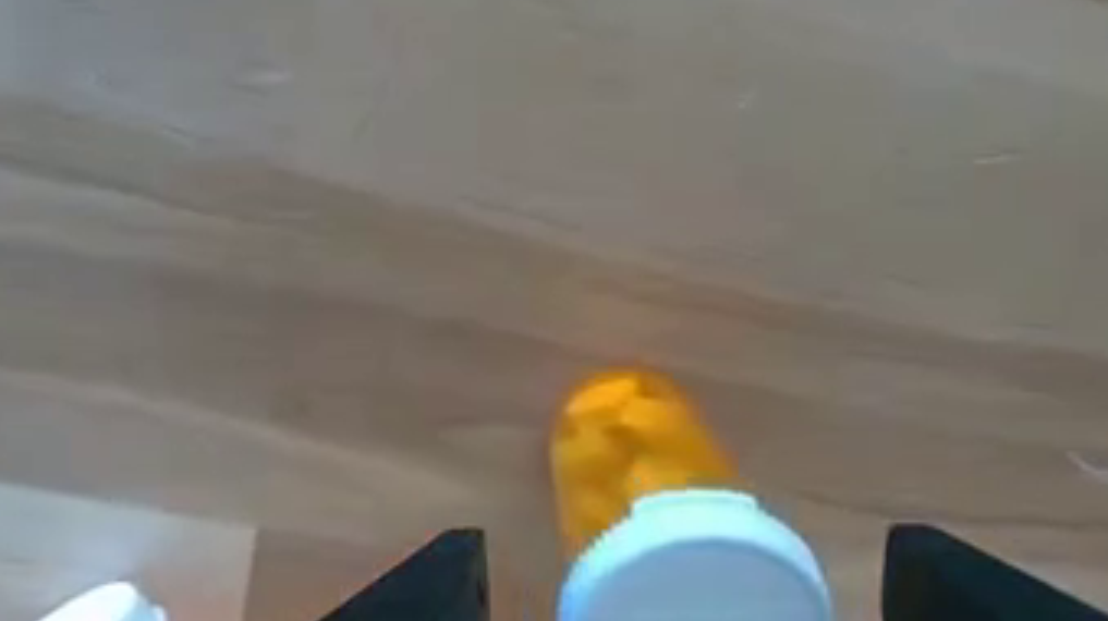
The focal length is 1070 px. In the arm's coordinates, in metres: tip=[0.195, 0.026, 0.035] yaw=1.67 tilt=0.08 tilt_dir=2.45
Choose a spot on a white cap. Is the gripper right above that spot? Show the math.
White cap: pixel (681, 619)
Spot straight below the gripper: (704, 567)
Gap right in the picture ≈ -0.004 m
Gap up in the picture ≈ 0.001 m
Picture right, in the arm's axes = (cos(yaw), sin(yaw)) = (cos(1.67), sin(1.67)) = (-0.099, 0.995)
Picture up, in the arm's axes = (-sin(yaw), cos(yaw)) = (-0.995, -0.099)
Move = gap right * picture right + gap up * picture up = -0.004 * (-0.099, 0.995) + 0.001 * (-0.995, -0.099) = (-0.001, -0.004) m
Goal = tip + move = (0.195, 0.026) + (-0.001, -0.004) = (0.194, 0.022) m
Length of the move = sqrt((-0.001)^2 + (-0.004)^2) = 0.004 m
Lined up (within 0.02 m)? 0.004 < 0.02, so yes
